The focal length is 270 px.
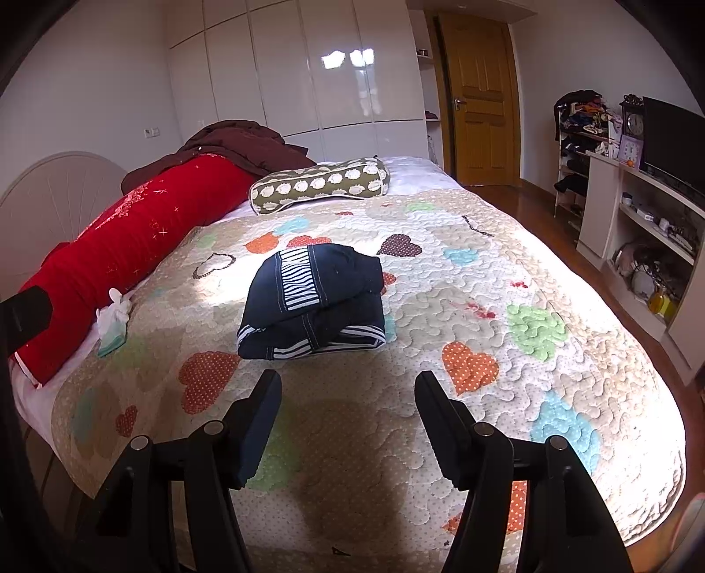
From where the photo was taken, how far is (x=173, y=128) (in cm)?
166.1

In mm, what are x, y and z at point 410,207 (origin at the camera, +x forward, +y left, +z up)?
(599, -149, 227)

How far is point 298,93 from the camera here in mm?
1638

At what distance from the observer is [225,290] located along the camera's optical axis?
0.42 m

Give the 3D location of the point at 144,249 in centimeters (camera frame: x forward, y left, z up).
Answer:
(52.6, 50.5, 13.6)

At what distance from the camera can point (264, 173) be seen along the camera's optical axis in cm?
91.3

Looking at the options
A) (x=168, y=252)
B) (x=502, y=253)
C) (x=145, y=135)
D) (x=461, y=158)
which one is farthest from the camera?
(x=461, y=158)

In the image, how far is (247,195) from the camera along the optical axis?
37.33 inches

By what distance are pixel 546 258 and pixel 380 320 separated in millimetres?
304

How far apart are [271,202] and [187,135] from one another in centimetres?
206.7

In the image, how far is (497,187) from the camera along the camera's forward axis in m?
2.50

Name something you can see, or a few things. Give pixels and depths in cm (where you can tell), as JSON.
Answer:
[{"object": "quilt", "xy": [507, 397], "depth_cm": 19.9}, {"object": "pants", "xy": [313, 299], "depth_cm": 27.3}, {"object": "TV", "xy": [670, 136]}]

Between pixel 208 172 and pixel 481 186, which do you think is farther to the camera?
pixel 481 186

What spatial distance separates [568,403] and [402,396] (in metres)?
0.16

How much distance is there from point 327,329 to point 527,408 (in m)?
0.20

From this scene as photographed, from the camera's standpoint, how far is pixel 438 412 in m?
0.09

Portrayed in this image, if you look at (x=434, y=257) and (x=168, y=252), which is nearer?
(x=434, y=257)

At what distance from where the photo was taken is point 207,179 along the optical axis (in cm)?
72.4
